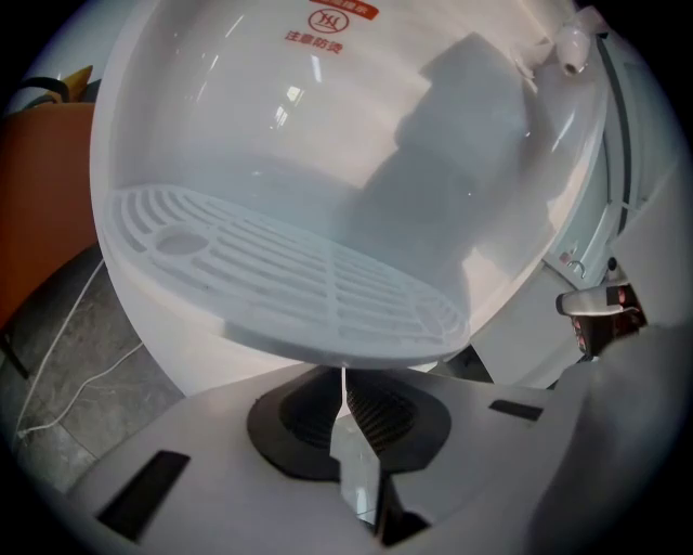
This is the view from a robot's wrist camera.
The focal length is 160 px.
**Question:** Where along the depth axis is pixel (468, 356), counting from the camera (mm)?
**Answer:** Roughly 978 mm.

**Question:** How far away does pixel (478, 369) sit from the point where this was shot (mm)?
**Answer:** The camera is 897 mm from pixel (478, 369).

